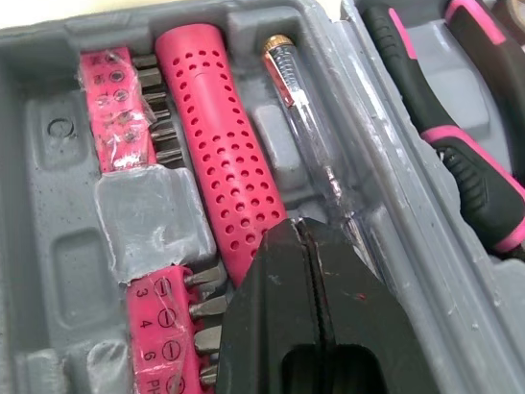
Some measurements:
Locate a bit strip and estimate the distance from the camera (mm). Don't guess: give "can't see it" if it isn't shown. [110, 105], 116 mm
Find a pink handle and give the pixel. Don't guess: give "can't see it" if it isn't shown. [217, 134]
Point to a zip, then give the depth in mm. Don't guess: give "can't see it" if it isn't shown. can't see it
